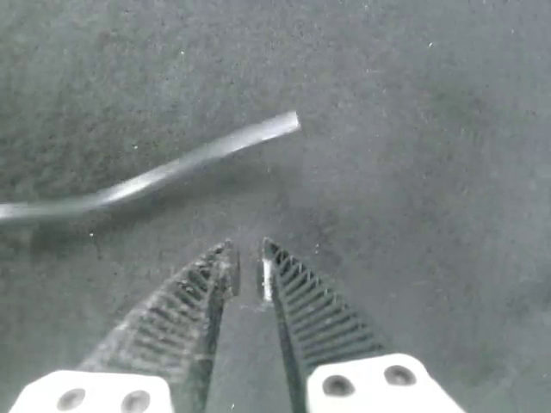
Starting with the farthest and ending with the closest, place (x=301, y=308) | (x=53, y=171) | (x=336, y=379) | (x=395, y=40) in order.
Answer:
(x=395, y=40) → (x=53, y=171) → (x=301, y=308) → (x=336, y=379)

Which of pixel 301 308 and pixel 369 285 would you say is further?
pixel 369 285

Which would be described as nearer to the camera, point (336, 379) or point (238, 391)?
point (336, 379)

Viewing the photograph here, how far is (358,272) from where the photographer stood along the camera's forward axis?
17.6 centimetres

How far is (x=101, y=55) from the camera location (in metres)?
0.151

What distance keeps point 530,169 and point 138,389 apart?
7.94 inches

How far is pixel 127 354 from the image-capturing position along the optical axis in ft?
0.270

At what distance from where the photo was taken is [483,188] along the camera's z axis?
0.188m

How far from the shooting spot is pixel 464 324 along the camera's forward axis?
0.620ft

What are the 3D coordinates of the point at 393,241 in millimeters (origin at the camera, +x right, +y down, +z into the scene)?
(56, 19, 180)

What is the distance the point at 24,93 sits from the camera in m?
0.146

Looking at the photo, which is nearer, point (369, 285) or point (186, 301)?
point (186, 301)

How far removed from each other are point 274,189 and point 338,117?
0.043 meters

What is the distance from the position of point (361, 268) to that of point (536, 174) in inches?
4.04

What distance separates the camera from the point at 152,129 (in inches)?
6.14

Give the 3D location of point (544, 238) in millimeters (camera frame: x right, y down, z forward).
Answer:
(138, 19, 197)

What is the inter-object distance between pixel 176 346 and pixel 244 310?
0.084 meters

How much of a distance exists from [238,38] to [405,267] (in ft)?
0.411

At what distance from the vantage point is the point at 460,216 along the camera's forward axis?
186 millimetres

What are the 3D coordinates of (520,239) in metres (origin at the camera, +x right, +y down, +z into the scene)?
(0.123, 0.019, 0.194)

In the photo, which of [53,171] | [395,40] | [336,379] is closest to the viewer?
[336,379]

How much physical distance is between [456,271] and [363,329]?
118mm

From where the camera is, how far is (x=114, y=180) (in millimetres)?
154
